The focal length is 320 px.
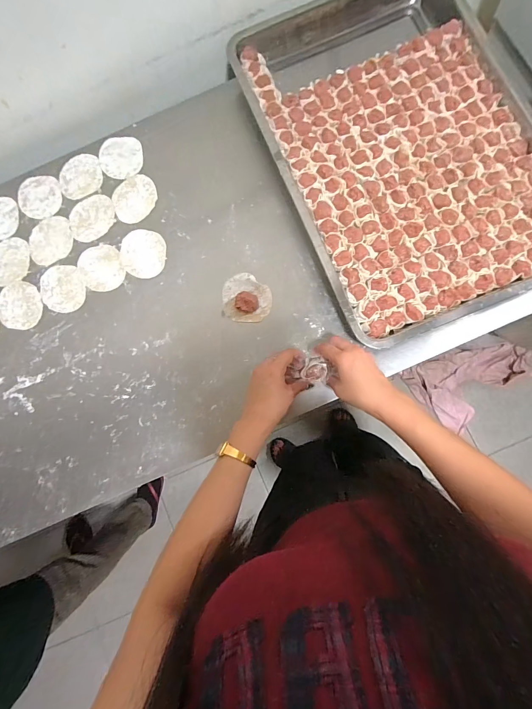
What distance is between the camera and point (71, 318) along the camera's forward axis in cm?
55.6

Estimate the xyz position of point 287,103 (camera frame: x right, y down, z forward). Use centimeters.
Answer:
(3.6, -42.3, 54.6)

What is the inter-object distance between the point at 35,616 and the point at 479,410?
1478 mm

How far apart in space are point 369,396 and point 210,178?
0.457 m

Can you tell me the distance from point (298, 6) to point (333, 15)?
9.0 cm

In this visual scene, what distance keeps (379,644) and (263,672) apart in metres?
0.056

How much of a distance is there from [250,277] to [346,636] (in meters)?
0.468

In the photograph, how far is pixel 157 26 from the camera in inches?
21.04

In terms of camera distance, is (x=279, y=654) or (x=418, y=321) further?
(x=418, y=321)

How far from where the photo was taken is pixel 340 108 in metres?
0.538

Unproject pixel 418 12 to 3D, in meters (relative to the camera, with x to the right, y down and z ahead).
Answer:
(0.276, -0.618, 0.586)

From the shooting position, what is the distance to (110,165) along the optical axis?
1.911 feet

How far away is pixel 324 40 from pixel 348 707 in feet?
2.991

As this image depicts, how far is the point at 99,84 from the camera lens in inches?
21.65

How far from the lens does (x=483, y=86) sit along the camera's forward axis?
521 mm

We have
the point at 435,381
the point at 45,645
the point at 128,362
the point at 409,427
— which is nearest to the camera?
the point at 409,427

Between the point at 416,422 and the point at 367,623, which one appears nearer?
the point at 367,623

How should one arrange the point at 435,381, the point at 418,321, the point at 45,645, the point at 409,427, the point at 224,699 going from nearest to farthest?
the point at 224,699, the point at 409,427, the point at 418,321, the point at 45,645, the point at 435,381

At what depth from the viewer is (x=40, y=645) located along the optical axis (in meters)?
0.753

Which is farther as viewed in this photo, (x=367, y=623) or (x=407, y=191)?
(x=407, y=191)

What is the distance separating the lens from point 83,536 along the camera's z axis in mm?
1254

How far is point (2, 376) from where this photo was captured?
0.546 m

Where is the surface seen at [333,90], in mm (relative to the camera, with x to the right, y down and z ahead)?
(113, -443, 543)
